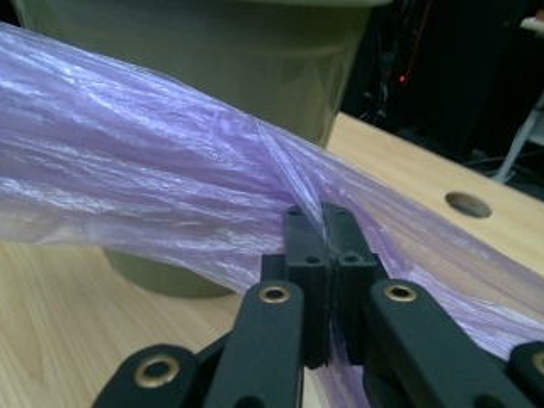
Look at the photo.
When the spot at (96, 218) and the spot at (383, 128) are compared by distance to the camera, the closer is the spot at (96, 218).
In terms of distance to the camera, between the spot at (170, 70) and the spot at (237, 196) the larger belongs to the spot at (170, 70).
A straight line from the spot at (96, 218) to the spot at (72, 175) would be 0.6 inches long.
The spot at (424, 63) appears at a camera distance of 72.9 inches.
